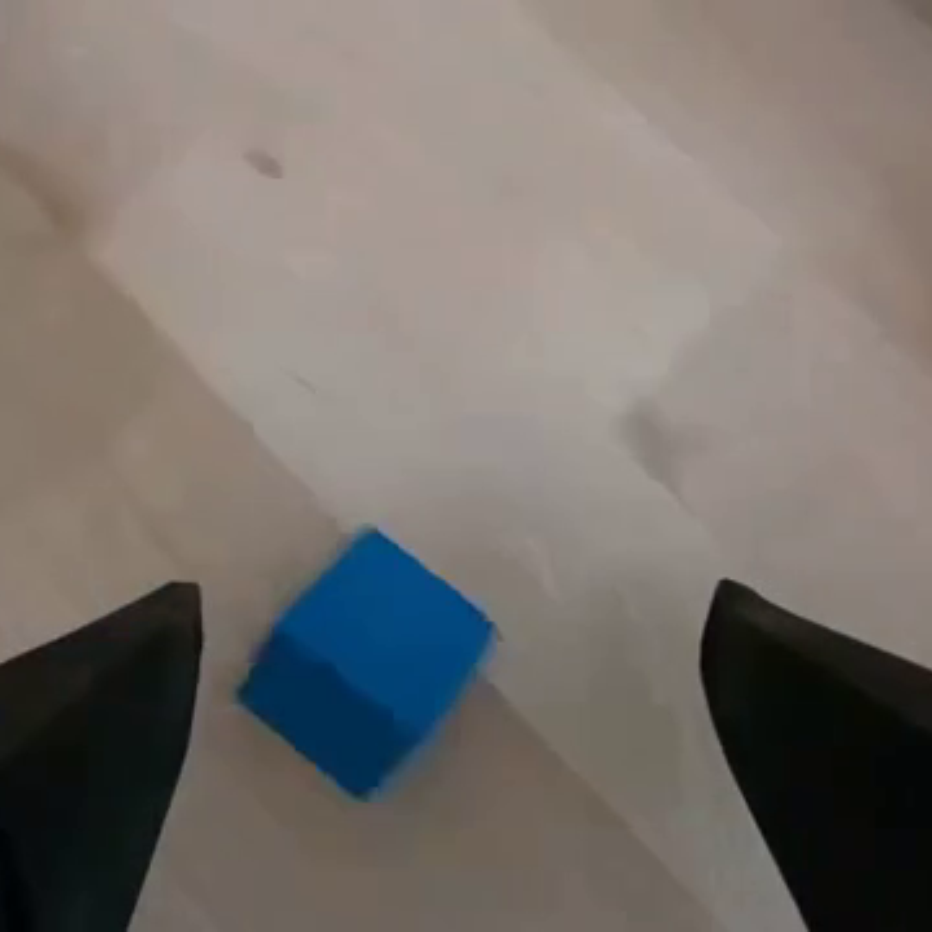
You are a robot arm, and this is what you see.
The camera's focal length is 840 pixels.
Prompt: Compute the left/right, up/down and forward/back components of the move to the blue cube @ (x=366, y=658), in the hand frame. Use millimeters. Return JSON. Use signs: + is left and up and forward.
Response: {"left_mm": 13, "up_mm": -25, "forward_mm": 27}

